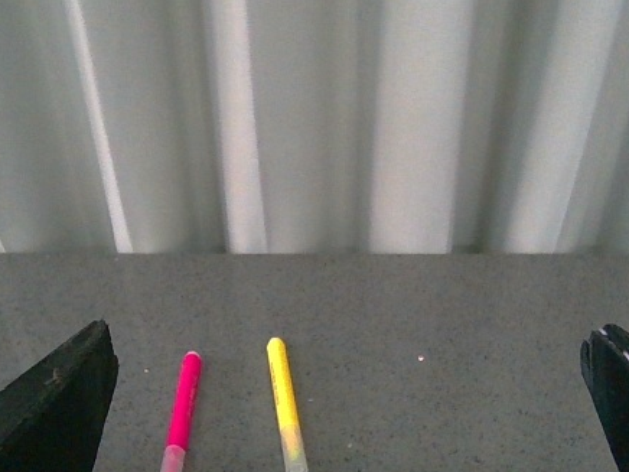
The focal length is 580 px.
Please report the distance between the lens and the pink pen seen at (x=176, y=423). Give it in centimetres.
approx. 43.5 cm
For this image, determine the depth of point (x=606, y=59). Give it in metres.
approx. 0.528 m
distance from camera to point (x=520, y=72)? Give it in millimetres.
approx. 582 mm
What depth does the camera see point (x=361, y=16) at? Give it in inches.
approx. 21.7 in
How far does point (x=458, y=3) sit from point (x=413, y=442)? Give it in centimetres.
approx. 37.5 cm
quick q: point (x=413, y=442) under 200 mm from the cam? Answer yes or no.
no
